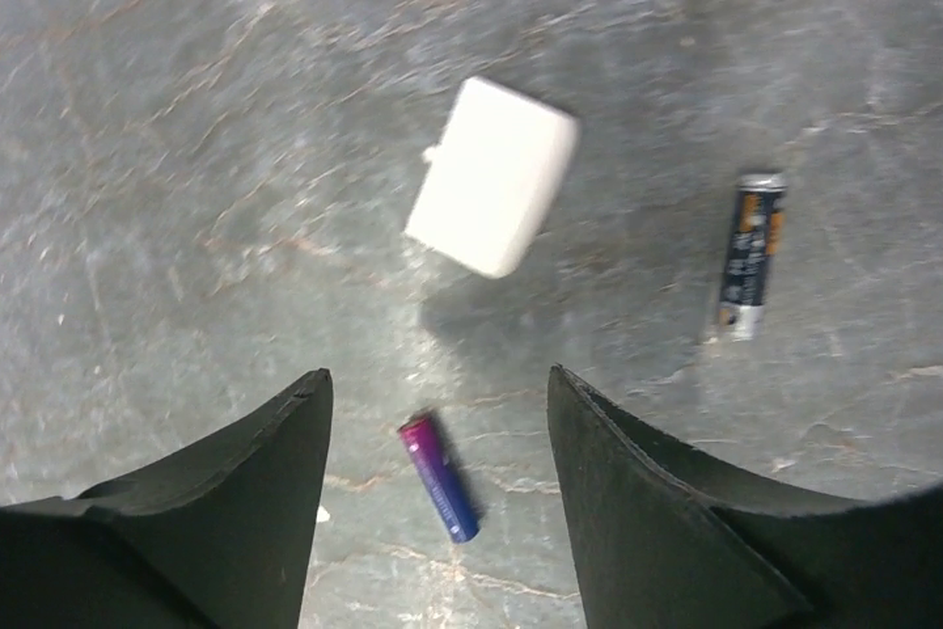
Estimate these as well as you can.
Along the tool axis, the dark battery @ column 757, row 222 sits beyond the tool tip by 25 mm.
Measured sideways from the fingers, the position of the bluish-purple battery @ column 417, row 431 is 7 mm to the left.
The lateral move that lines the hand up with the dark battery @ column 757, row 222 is 79 mm to the right.
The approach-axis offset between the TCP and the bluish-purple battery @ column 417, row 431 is 7 mm.
